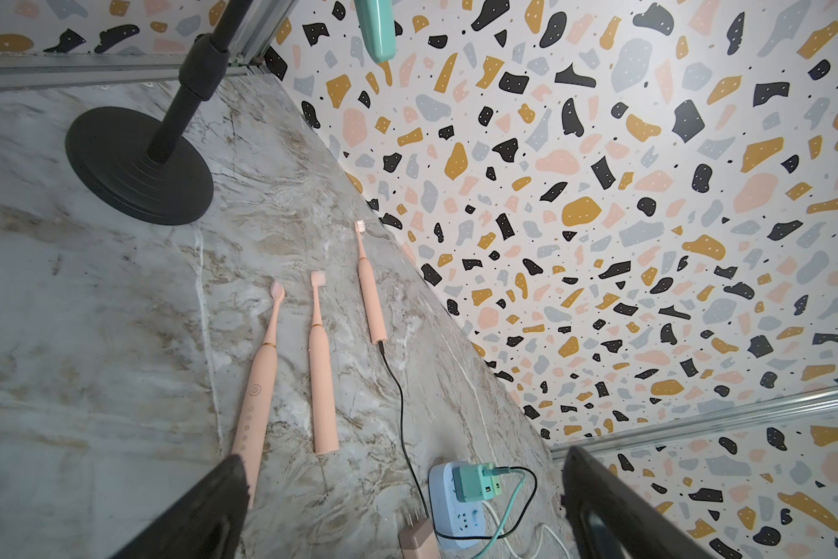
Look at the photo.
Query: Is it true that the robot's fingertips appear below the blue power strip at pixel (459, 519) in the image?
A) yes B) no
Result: B) no
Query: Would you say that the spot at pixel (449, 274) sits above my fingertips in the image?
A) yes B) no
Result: A) yes
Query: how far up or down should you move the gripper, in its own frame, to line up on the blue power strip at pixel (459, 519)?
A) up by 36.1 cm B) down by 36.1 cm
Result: B) down by 36.1 cm
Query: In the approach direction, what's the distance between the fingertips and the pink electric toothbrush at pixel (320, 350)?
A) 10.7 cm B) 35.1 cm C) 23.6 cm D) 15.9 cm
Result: C) 23.6 cm
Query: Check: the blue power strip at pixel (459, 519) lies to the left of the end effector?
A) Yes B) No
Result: B) No
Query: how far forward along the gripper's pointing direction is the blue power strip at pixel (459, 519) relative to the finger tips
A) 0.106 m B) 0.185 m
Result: B) 0.185 m
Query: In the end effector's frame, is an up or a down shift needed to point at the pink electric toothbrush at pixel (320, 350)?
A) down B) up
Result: A) down
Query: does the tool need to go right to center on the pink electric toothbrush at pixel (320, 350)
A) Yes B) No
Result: B) No
